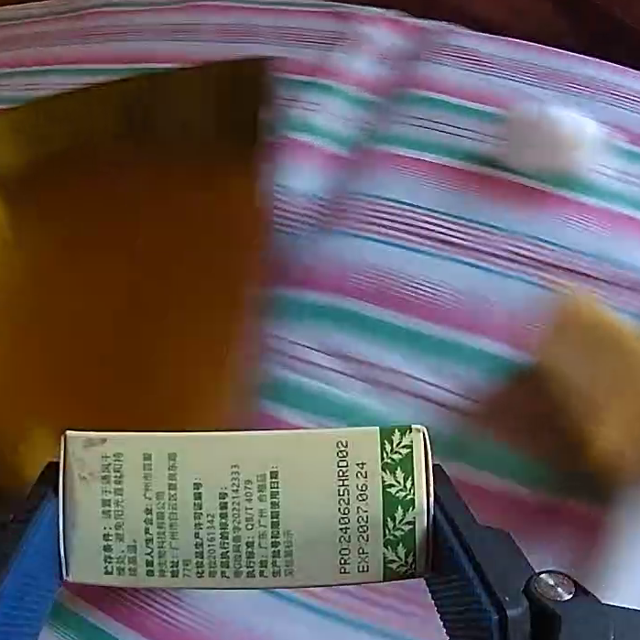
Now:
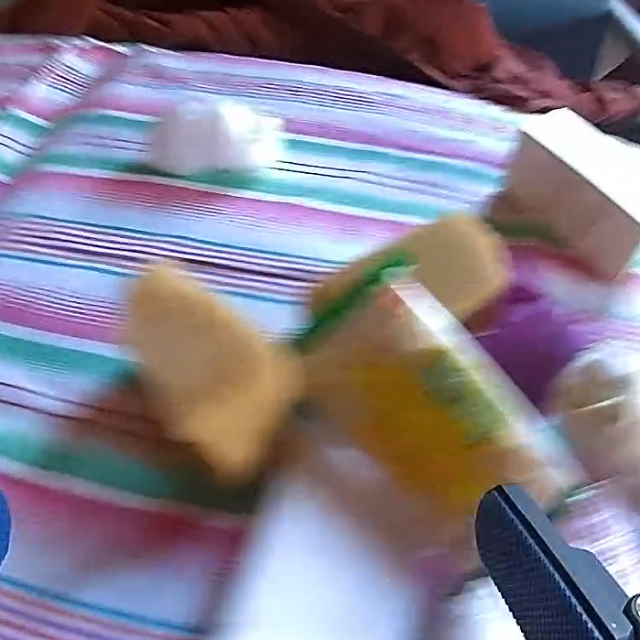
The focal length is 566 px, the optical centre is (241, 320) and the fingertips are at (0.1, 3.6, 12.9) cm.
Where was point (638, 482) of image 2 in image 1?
out of view
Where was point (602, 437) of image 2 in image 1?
out of view
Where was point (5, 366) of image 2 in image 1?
[389, 352]
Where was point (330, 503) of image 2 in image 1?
out of view
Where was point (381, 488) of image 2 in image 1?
out of view
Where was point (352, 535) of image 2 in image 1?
out of view
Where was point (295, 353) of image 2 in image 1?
out of view
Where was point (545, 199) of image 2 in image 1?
out of view
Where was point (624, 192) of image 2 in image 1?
out of view
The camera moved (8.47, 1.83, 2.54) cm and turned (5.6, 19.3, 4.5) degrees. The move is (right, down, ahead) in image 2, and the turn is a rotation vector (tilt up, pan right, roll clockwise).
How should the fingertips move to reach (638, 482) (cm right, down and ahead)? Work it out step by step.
Same point in image 1: out of view, so can't triangulate
Depth by eye ≈ 16.9 cm
Right of the camera ≈ 15.1 cm
Down from the camera ≈ 6.1 cm
From the fingertips = (right, down, depth) - fingertips = (15.1, 6.1, 16.9) - (0.1, 3.6, 12.9) = (15.0, 2.5, 4.0) cm
Is that point where the fingertips would close? no
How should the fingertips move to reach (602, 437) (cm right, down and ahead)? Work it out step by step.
Same point in image 1: out of view, so can't triangulate
Depth by eye ≈ 17.0 cm
Right of the camera ≈ 13.0 cm
Down from the camera ≈ 4.2 cm
From the fingertips = (right, down, depth) - fingertips = (13.0, 4.2, 17.0) - (0.1, 3.6, 12.9) = (12.9, 0.6, 4.1) cm
Is that point where the fingertips would close? no
